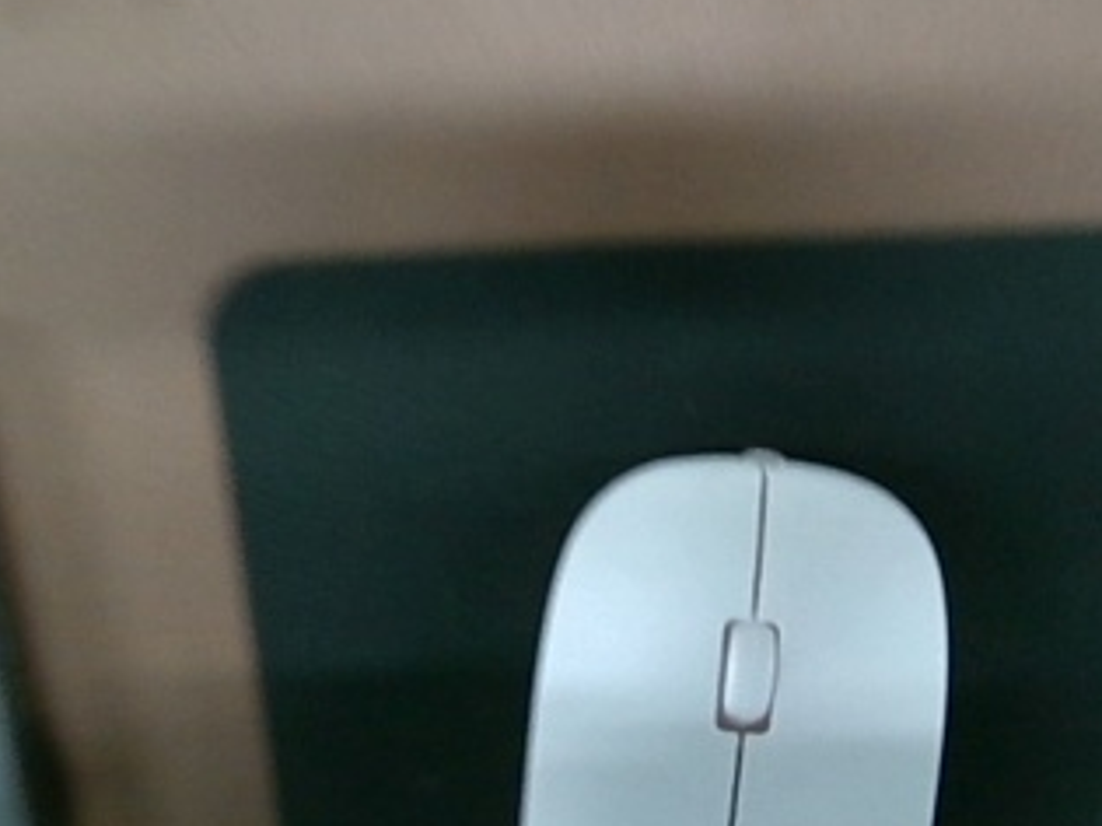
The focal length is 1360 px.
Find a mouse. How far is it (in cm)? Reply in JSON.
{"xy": [743, 652], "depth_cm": 19.9}
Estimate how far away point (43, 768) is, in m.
0.212
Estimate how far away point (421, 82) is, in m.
0.185
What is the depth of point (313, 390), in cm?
19.7
